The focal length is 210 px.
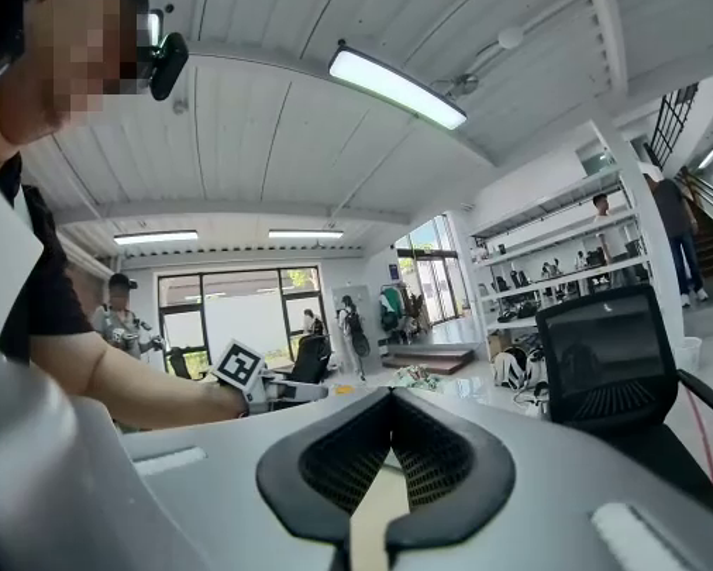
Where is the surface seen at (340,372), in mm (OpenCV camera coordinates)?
(-368, 1816, 4286)

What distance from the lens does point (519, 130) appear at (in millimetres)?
1755

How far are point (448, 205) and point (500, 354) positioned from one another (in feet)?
8.08

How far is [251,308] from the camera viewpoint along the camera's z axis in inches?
173.84

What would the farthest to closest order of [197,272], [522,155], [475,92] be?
1. [197,272]
2. [522,155]
3. [475,92]

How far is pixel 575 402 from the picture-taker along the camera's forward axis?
0.43m

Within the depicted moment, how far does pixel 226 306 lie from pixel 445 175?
186.87 inches

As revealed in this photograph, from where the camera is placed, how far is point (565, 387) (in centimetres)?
47.3

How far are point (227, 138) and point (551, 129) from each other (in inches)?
141.23

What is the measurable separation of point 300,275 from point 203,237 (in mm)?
2225

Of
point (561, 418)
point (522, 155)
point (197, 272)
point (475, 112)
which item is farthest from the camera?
point (197, 272)

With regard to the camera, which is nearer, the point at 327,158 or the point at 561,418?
the point at 561,418

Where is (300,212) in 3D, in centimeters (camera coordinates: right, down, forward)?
(-82.1, -104.9, 298.3)

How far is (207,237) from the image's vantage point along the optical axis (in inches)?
134.13

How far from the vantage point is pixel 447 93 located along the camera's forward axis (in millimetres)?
1388

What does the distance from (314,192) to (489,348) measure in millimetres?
3056

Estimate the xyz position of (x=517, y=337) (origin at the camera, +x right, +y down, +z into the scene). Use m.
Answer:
(2.162, 0.735, 2.333)

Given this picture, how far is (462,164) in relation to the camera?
246.3 centimetres

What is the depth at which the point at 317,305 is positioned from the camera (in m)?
5.05

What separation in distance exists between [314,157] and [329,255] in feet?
9.93

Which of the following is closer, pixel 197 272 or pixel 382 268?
pixel 197 272

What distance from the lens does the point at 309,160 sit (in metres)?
2.16
